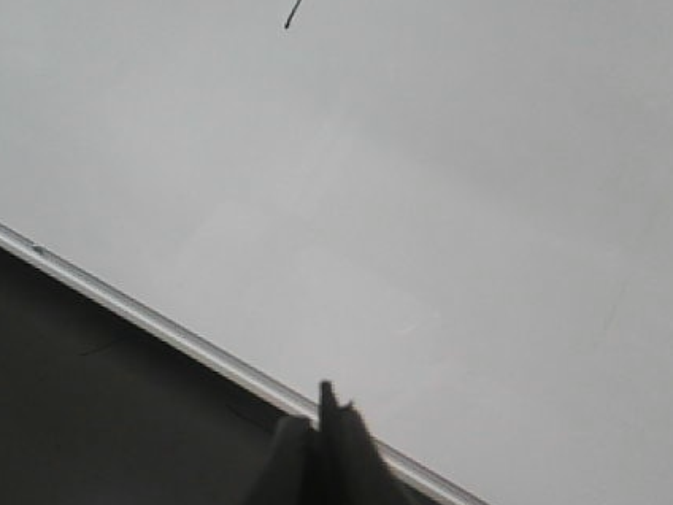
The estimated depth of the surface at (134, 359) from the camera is 49.9 in.
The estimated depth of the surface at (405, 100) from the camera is 16.5 in.
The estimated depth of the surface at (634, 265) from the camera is 15.9 in.
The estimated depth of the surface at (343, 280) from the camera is 18.5 in.
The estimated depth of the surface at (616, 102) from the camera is 15.0 in.
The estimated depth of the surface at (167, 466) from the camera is 46.9 in.
